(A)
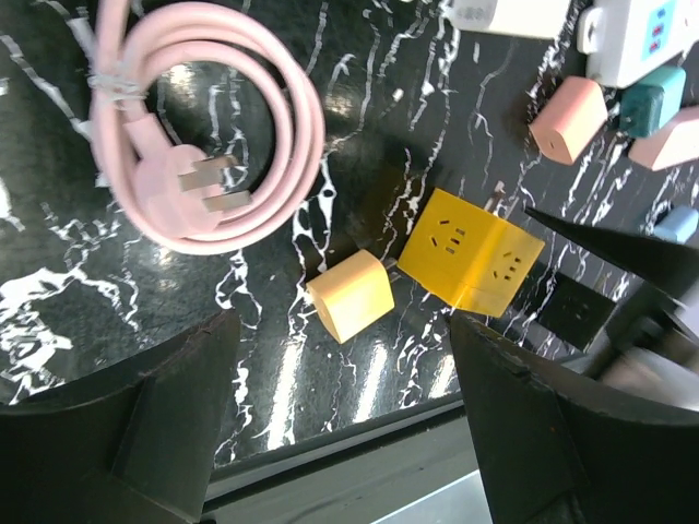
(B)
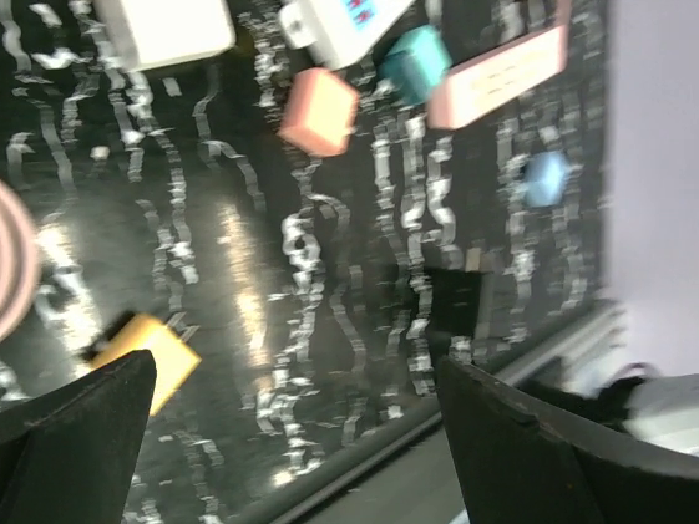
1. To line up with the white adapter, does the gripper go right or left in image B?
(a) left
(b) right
a
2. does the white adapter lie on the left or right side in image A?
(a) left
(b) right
b
